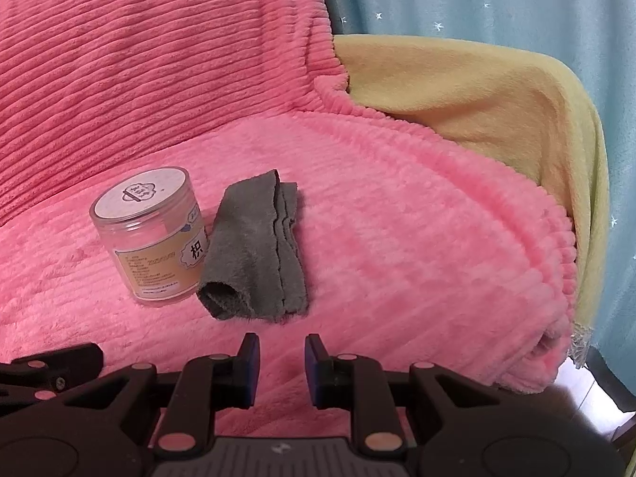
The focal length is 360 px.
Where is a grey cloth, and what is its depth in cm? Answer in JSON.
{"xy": [252, 276], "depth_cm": 23.3}
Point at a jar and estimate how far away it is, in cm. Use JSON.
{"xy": [147, 219], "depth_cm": 22.9}
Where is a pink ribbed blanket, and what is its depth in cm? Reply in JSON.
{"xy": [89, 63], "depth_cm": 41.9}
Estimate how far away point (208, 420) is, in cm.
6.4
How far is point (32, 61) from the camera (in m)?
0.372
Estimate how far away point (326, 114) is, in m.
0.555
